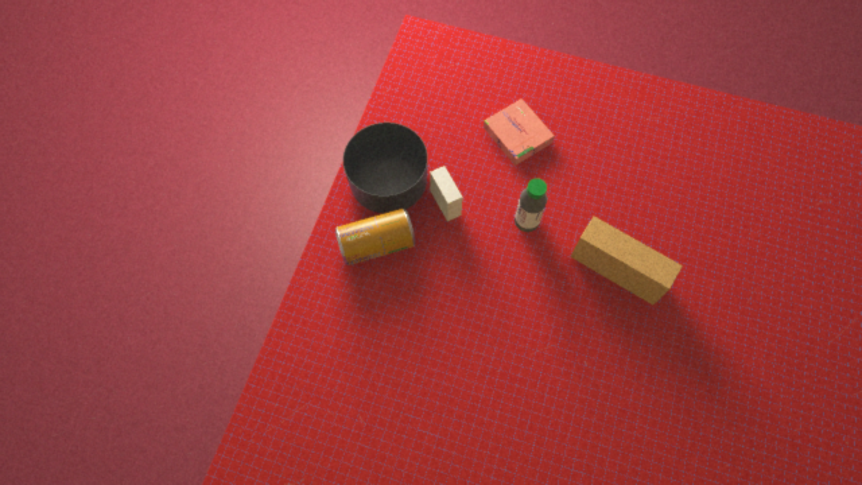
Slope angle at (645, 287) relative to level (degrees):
90
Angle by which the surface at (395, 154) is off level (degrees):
0
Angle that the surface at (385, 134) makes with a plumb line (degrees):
2
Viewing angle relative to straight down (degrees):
23
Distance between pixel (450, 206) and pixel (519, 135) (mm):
204
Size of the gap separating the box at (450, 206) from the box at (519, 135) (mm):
128
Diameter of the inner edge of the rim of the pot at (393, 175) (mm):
141
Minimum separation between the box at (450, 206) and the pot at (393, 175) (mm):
8
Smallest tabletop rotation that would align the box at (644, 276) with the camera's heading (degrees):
55
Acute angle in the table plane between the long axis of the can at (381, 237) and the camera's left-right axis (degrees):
17
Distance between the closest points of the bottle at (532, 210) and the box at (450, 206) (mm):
93
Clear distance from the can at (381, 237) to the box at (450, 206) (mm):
62
